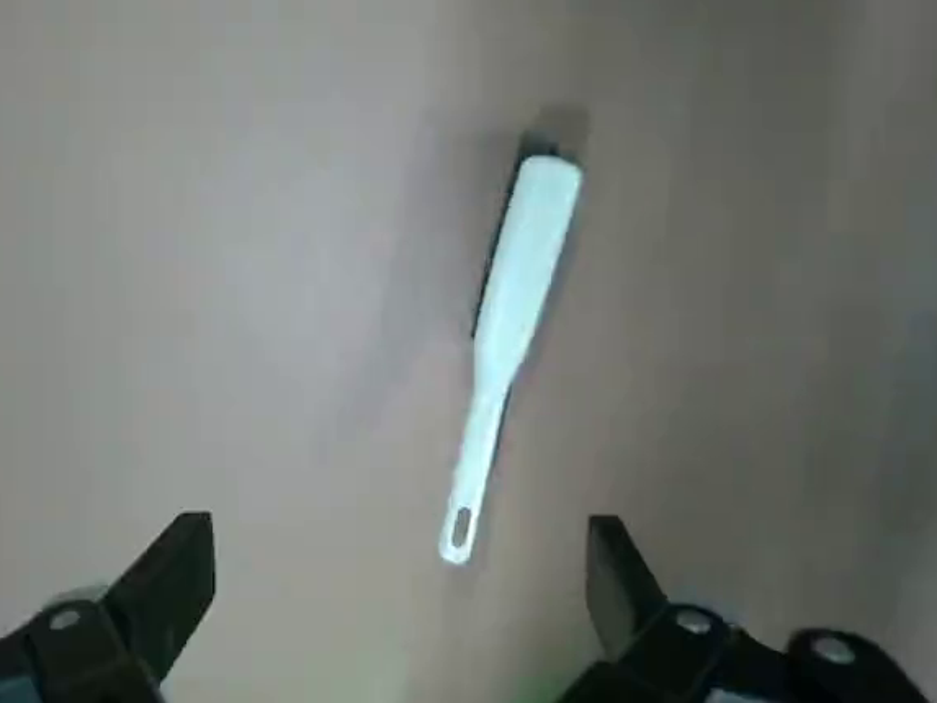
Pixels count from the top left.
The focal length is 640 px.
[request] Lateral offset direction of the brush near (509, 329) relative to the TCP: left or right?
[reply] right
[request] Teleop check — nudging the hand 600mm forward, would it still be short of the brush near (509, 329)? Write 1 for yes and 0 for no.
[reply] 0
[request] How far vertically does the brush near (509, 329) sit from the gripper's forward line, in the gripper's own frame in millimetres? Count down as positive.
[reply] -8
